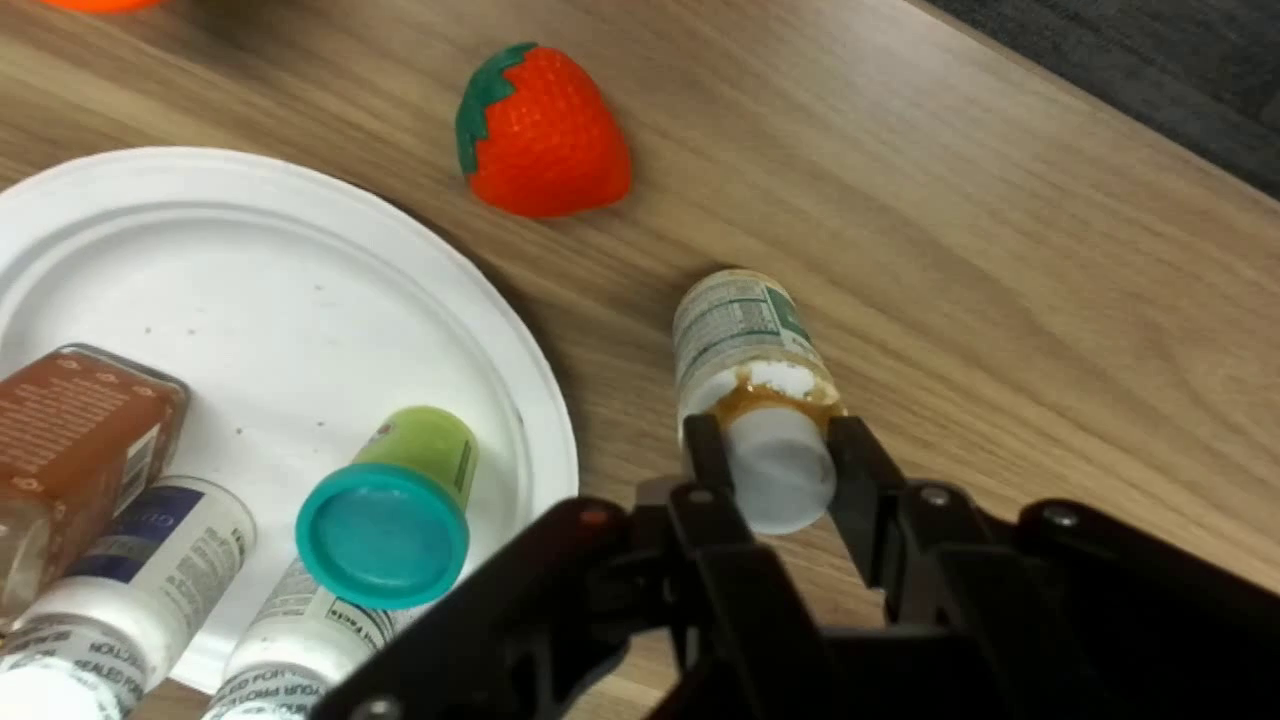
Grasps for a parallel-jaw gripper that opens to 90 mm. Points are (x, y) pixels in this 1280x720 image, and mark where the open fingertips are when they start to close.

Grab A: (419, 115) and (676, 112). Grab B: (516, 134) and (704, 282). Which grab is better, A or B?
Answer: A

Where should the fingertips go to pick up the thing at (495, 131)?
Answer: [[447, 47], [654, 205]]

